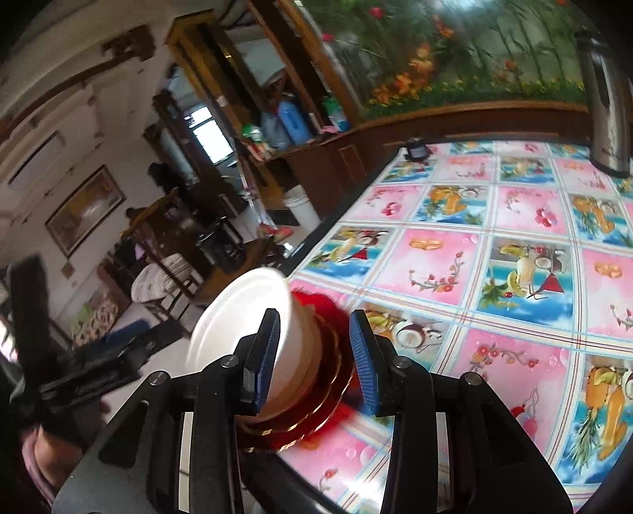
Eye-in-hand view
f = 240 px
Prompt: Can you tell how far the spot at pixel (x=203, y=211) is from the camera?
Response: about 344.9cm

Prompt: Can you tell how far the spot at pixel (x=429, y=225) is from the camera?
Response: about 35.8cm

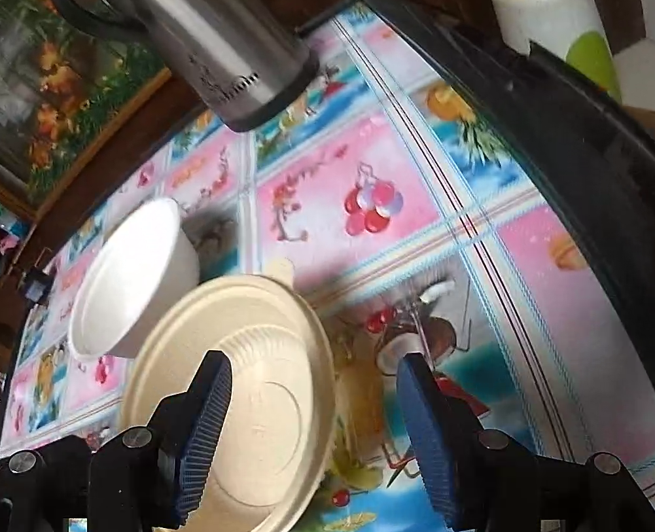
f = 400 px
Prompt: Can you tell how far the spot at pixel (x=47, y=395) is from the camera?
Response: about 40.0cm

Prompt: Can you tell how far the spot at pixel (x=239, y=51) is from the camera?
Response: about 33.5cm

